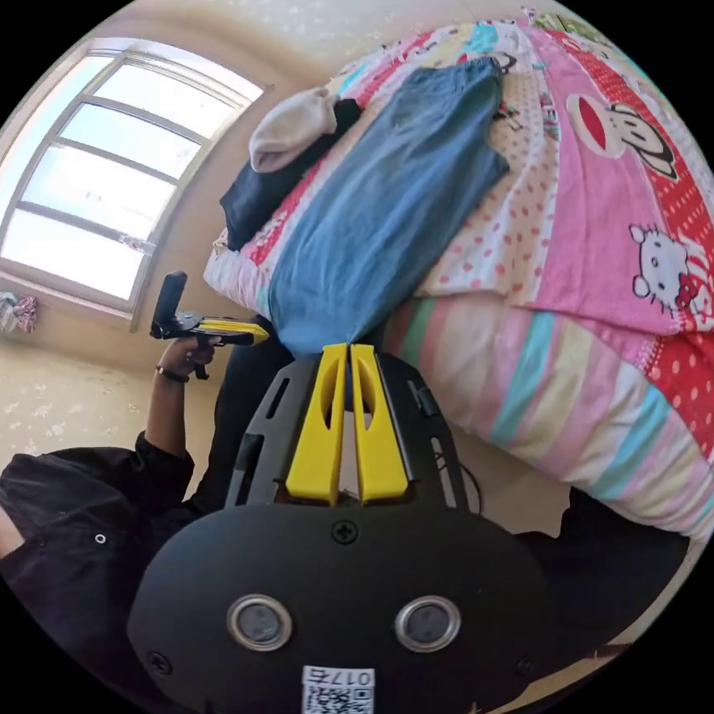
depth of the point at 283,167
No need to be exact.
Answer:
457mm
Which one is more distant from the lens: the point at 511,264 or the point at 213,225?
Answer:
the point at 213,225
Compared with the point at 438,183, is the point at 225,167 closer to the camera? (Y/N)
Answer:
N
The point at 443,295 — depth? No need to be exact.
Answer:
197mm
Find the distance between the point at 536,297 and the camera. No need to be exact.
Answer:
148mm
